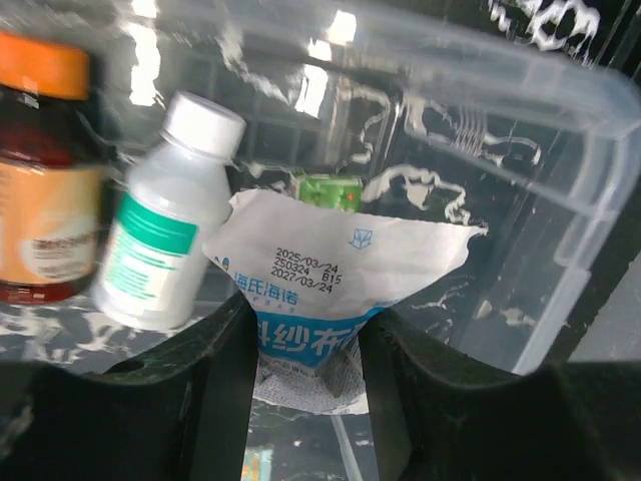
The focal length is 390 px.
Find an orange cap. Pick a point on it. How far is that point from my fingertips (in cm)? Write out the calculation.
Where the fingertips would meet: pixel (308, 293), depth ≈ 14.9 cm
Orange cap: pixel (41, 67), depth ≈ 13.1 cm
Ahead = object depth - fingertip depth = 13.1 - 14.9 = -1.8 cm
Right of the fingertips ≈ -9.0 cm
Down from the fingertips ≈ -7.8 cm
Straight-line distance = √(ahead² + right² + down²) = √((-1.8)² + (-9.0)² + (-7.8)²) = 12.0 cm
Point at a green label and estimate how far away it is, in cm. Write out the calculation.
Pixel: (167, 234)
Edges: (119, 210), (192, 245)
Apparent span = √((192 - 119)² + (245 - 210)²) = 81 px
Physical span ≈ 3.2 cm
Depth = focal length × physical span / apparent span = 390 × 3.2 / 81 = 15.4 cm
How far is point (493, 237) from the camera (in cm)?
26.3
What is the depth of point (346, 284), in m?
0.109
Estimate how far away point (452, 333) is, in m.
0.294
